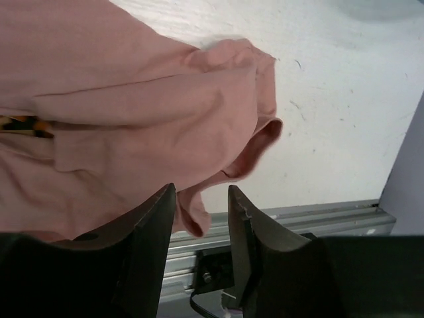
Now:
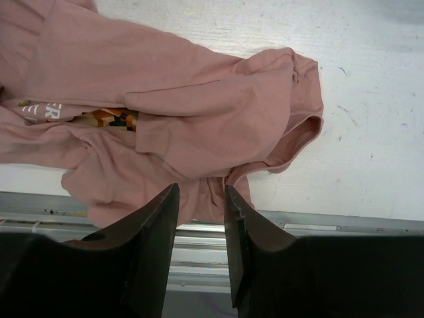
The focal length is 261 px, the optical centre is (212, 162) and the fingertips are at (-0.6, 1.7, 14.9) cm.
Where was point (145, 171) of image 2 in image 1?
[70, 192]
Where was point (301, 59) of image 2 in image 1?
[260, 54]
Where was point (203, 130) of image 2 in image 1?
[152, 141]
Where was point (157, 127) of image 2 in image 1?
[87, 139]
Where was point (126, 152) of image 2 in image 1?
[41, 172]
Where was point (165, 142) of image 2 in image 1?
[101, 157]
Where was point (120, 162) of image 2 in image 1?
[31, 185]
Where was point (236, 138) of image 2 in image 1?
[197, 149]
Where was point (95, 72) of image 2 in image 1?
out of view
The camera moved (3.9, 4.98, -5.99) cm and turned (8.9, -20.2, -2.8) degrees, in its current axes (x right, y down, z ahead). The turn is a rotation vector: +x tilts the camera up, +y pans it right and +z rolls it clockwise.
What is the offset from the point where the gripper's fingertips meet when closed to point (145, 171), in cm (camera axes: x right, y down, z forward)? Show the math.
In image 1: (70, 192)
Lens distortion: small
Without the rotation = (70, 192) rotated by (-8.9, 20.2, 2.8) degrees = (170, 224)
Parallax in y = 224 − 171 = 53 px
Pixels from centre = 224 − 162 = 62 px
Depth = (focal length × move down − pixels from centre × move ahead) ÷ parallax = (261 × 4.98 − 62 × (-5.99)) ÷ 53 = (1299.78 − (-371.38)) ÷ 53 = 1671.16 ÷ 53 = 31.5 cm
Right of the camera = (x − centre x) × depth ÷ focal length = (145 − 212) × 31.5 ÷ 261 = -8.1 cm
Down from the camera = (y − centre y) × depth ÷ focal length = (171 − 162) × 31.5 ÷ 261 = 1.1 cm
Offset = (right, down, depth) − fingertips = (-8.1, 1.1, 31.5) − (-0.6, 1.7, 14.9) = (-7.5, -0.6, 16.6) cm
Between the fingers? no
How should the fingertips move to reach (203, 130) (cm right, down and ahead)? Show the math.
In image 1: (152, 141)
Lens distortion: small
Without the rotation = (152, 141) rotated by (-8.9, 20.2, 2.8) degrees = (245, 181)
Parallax in y = 181 − 130 = 51 px
Pixels from centre = 181 − 162 = 19 px
Depth = (focal length × move down − pixels from centre × move ahead) ÷ parallax = (261 × 4.98 − 19 × (-5.99)) ÷ 51 = (1299.78 − (-113.81)) ÷ 51 = 1413.59 ÷ 51 = 27.7 cm
Right of the camera = (x − centre x) × depth ÷ focal length = (203 − 212) × 27.7 ÷ 261 = -1.0 cm
Down from the camera = (y − centre y) × depth ÷ focal length = (130 − 162) × 27.7 ÷ 261 = -3.4 cm
Offset = (right, down, depth) − fingertips = (-1.0, -3.4, 27.7) − (-0.6, 1.7, 14.9) = (-0.4, -5.1, 12.8) cm
Between the fingers? no
